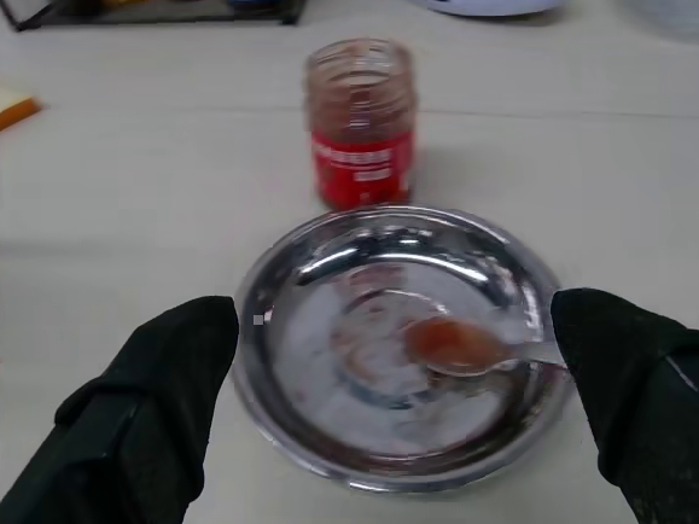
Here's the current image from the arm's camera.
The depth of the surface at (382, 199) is 26 cm.
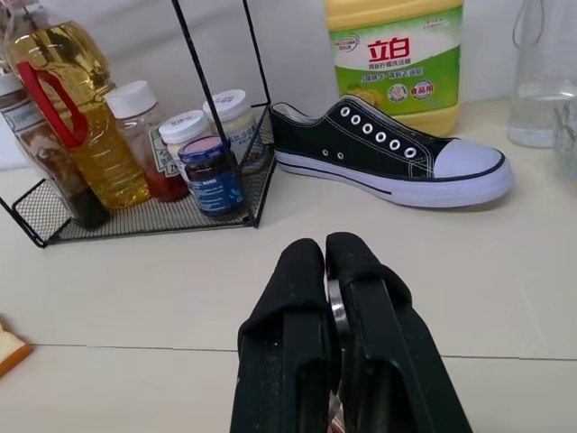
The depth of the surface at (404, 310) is 7 cm.
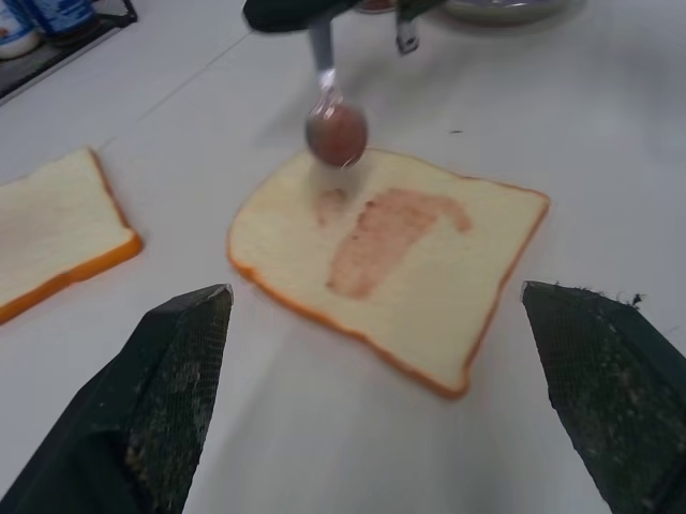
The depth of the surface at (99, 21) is 43 cm.
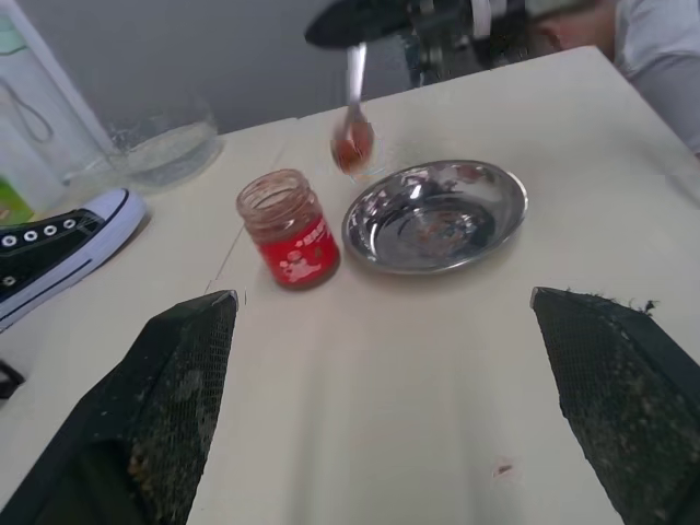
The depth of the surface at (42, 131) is 54 cm.
